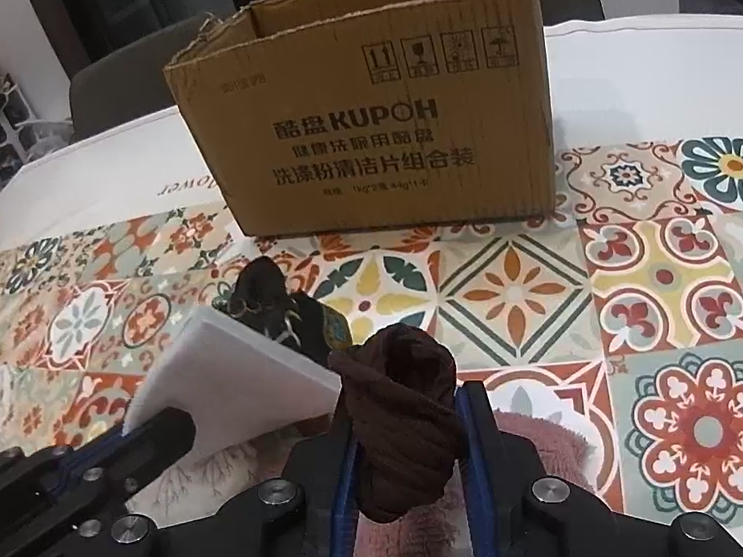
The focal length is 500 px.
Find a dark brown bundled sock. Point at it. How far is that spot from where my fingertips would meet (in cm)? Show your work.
Where the fingertips would meet: pixel (415, 403), depth: about 12.9 cm
Dark brown bundled sock: pixel (403, 421), depth: about 10.5 cm
Forward = object depth - fingertip depth = 10.5 - 12.9 = -2.4 cm
Right of the fingertips: about -0.3 cm
Down from the fingertips: about -0.3 cm
Total distance = sqrt(forward^2 + right^2 + down^2) = sqrt((-2.4)^2 + (-0.3)^2 + (-0.3)^2) = 2.4 cm
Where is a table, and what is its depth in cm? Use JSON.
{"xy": [651, 83], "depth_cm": 41.1}
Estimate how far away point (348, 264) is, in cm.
33.1
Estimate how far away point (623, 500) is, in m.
0.185
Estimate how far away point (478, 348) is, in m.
0.261
